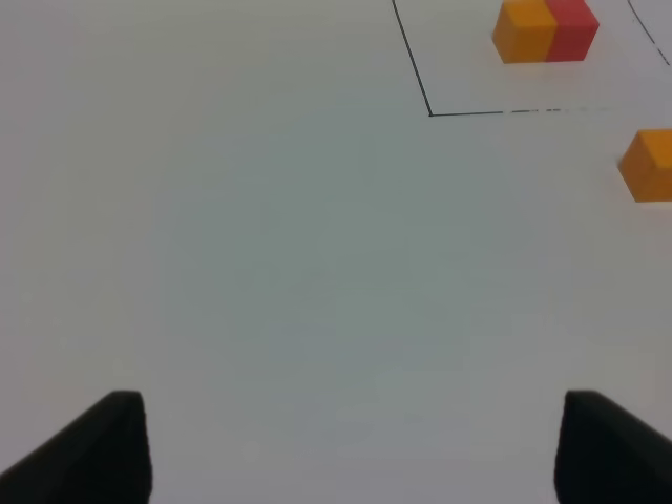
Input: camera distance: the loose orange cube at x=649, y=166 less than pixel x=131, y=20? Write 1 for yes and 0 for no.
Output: 1
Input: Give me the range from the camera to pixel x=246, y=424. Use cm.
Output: 33.6
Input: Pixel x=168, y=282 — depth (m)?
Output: 0.392
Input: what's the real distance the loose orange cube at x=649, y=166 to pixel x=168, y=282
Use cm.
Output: 34.2
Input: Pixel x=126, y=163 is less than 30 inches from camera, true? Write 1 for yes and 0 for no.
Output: 1
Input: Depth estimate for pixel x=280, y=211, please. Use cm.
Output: 43.8
